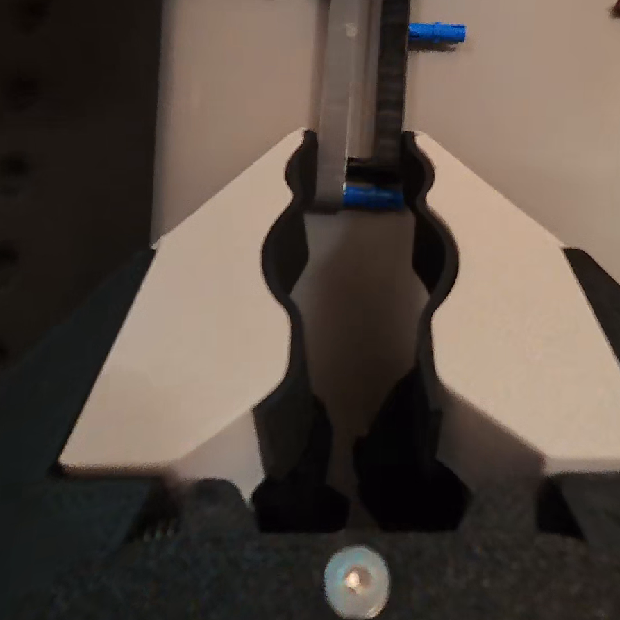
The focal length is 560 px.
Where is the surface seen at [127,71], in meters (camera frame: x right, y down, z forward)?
(-0.048, -0.064, 0.145)

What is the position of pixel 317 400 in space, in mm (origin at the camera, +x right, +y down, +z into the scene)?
(3, 20, 147)

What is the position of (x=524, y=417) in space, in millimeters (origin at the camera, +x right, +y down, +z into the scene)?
(26, 12, 69)

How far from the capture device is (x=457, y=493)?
5.63 inches

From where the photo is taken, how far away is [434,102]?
14.6cm

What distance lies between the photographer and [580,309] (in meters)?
0.081

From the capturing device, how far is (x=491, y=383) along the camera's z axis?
0.240 ft

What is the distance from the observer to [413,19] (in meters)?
0.147

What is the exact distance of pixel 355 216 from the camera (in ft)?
0.487

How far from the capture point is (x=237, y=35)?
0.154 meters

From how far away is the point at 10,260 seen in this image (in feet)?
0.456

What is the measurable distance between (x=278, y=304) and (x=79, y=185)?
80mm

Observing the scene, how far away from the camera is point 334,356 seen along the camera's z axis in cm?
14.8
